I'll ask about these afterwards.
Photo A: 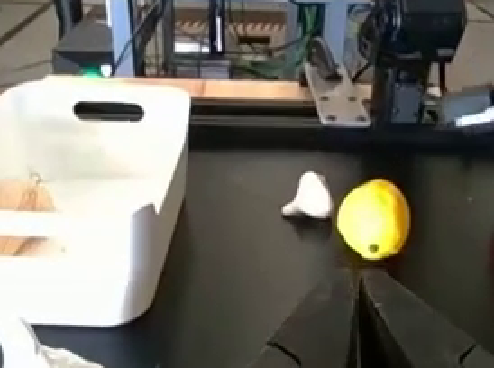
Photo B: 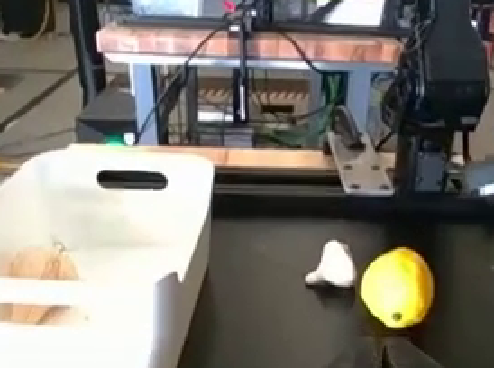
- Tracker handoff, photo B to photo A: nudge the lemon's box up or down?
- Up
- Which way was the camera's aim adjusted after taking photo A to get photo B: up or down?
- Up
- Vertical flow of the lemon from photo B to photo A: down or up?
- Up
